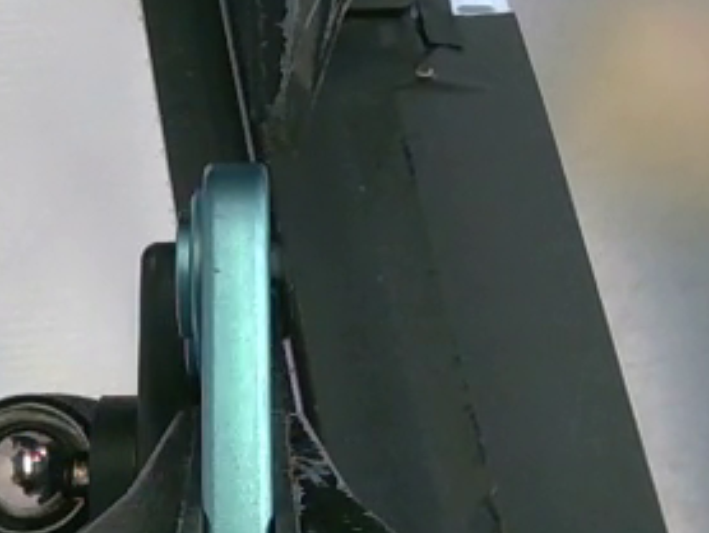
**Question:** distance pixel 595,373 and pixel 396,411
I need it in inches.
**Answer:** 3.4 inches.

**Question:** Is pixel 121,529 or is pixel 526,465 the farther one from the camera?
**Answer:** Pixel 526,465.

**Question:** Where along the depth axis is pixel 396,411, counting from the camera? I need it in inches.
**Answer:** 14.7 inches.

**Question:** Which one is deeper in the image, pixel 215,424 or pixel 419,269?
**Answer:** Pixel 419,269.

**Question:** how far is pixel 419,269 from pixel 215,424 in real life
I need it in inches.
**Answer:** 11.7 inches.

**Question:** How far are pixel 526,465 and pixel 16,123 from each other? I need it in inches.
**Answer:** 9.2 inches.

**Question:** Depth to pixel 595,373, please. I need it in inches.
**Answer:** 15.9 inches.

